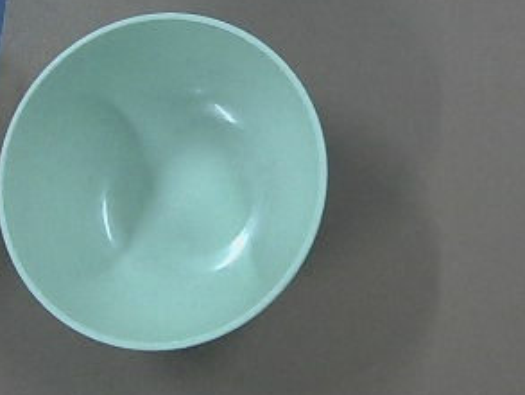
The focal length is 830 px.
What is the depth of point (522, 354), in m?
0.35
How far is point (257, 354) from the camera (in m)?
0.37
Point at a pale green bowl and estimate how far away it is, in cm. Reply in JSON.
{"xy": [160, 185], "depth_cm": 38.2}
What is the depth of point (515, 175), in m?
0.37
